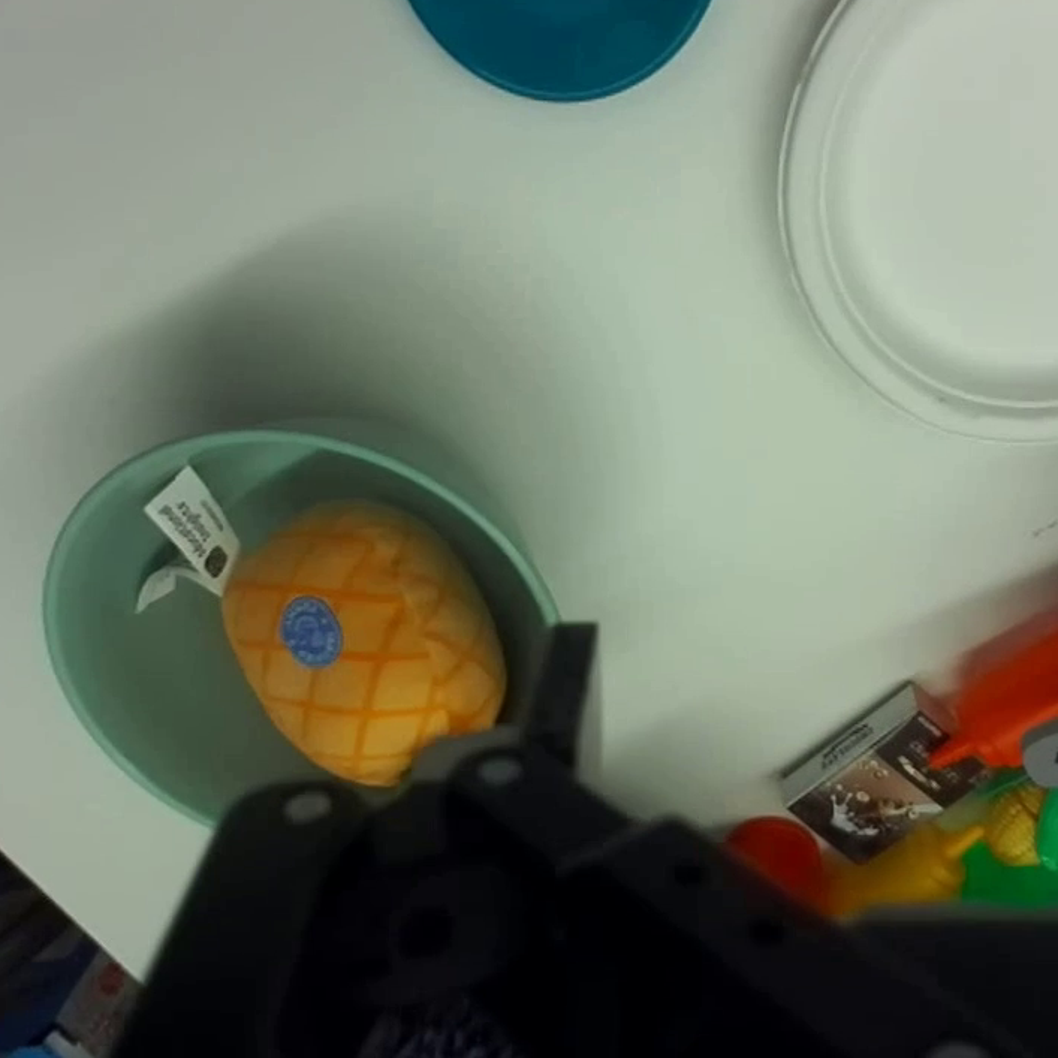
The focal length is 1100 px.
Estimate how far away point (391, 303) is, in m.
0.38
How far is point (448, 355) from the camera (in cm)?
39.1
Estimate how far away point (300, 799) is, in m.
0.11
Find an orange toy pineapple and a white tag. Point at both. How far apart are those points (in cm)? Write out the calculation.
Orange toy pineapple: pixel (358, 626), depth ≈ 34.9 cm
White tag: pixel (186, 514), depth ≈ 35.7 cm
Gap across the image ≈ 6.8 cm
Depth gap = 35.7 - 34.9 = 0.8 cm
Distance = sqrt(gap across the image^2 + depth gap^2) = sqrt(6.8^2 + 0.8^2) = 6.8 cm
